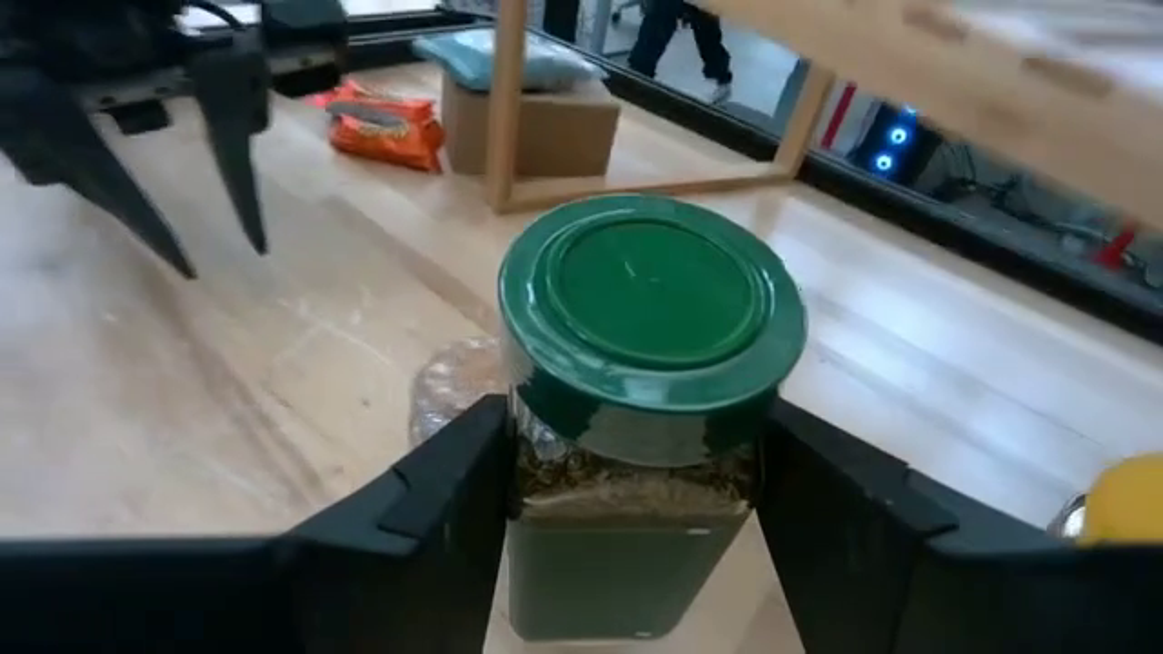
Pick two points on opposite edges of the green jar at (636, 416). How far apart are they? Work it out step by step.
Physical span ≈ 3.7 cm
Edges: (516, 421), (765, 411)
Apparent span = √((765 - 516)² + (421 - 411)²) = 249 px
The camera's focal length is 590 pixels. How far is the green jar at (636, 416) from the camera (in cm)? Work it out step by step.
Distance = focal length · physical span / apparent span = 590 · 3.7 / 249 = 8.8 cm
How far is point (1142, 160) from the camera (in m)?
0.091
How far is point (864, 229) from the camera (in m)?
0.423
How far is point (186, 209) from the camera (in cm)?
30.2
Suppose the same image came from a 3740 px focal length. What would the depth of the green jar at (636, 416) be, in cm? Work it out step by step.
Distance = focal length · physical span / apparent span = 3740 · 3.7 / 249 = 55.6 cm
